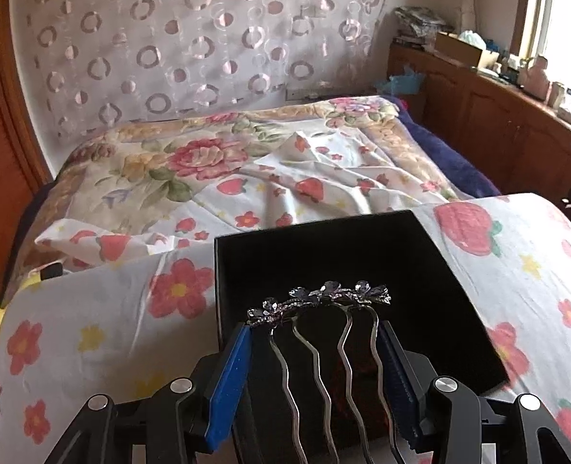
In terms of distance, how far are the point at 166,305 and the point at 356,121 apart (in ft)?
3.39

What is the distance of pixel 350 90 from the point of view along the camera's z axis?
1854 mm

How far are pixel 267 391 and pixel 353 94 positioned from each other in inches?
81.46

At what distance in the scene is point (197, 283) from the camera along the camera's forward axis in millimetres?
217

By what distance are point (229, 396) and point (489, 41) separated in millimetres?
2173

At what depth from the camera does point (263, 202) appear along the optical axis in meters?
0.71

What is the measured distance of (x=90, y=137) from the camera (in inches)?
62.62

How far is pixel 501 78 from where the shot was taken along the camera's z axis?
1.14 m

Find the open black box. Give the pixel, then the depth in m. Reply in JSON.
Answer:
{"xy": [315, 235], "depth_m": 0.178}

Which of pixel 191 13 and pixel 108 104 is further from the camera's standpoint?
pixel 108 104

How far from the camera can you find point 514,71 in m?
1.11

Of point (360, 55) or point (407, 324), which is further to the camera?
point (360, 55)

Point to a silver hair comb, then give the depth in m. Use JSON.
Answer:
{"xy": [276, 313], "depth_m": 0.124}

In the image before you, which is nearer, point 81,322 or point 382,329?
point 382,329

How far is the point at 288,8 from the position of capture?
1.43m

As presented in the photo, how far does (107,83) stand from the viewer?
1.41 metres

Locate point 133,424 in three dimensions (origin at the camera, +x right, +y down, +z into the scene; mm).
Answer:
(-44, 51, 61)

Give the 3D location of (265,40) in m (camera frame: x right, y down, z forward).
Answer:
(-0.149, -1.184, 1.547)

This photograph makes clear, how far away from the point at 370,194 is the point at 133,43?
1643 mm
